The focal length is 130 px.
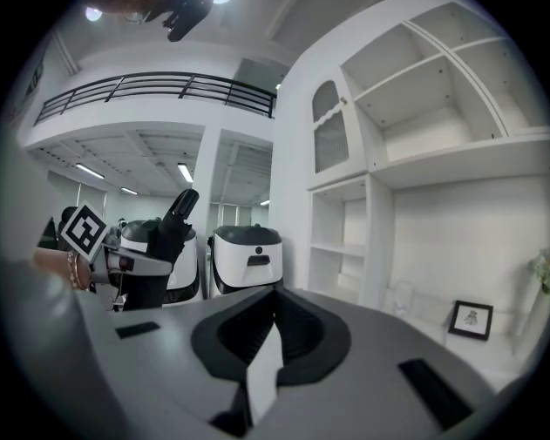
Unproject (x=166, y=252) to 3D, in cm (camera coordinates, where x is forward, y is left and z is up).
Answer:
(19.9, 19.9, -5.9)

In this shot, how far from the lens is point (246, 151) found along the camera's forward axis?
247.9 centimetres

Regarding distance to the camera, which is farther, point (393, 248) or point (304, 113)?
point (304, 113)

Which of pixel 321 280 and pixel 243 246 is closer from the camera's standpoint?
pixel 321 280

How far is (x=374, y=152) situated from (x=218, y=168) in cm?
355.2

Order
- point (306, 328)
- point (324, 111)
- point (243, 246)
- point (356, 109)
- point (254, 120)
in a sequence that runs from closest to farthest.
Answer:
point (306, 328), point (356, 109), point (324, 111), point (243, 246), point (254, 120)

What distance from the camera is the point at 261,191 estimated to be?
5023 mm

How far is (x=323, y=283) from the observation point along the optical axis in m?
0.61

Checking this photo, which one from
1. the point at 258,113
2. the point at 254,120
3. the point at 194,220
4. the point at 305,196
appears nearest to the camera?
the point at 305,196

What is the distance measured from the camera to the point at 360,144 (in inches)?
13.60

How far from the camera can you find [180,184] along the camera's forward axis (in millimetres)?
4236

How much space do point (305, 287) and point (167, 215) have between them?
0.59 metres

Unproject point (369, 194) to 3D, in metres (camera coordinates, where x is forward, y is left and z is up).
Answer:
(0.342, -0.285, 0.077)

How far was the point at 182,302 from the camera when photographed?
67.2 centimetres

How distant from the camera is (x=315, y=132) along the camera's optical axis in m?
0.56

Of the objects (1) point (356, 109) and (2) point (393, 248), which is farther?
(2) point (393, 248)

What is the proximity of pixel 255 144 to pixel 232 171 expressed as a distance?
1.57 metres

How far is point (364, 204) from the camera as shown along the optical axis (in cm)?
57.3

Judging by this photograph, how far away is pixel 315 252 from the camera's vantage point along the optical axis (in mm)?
579

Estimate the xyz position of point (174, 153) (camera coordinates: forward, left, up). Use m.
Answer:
(2.391, 2.291, 1.515)

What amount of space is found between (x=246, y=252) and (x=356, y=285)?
679 millimetres

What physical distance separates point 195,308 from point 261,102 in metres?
3.05

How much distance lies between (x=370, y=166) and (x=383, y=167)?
0.06m
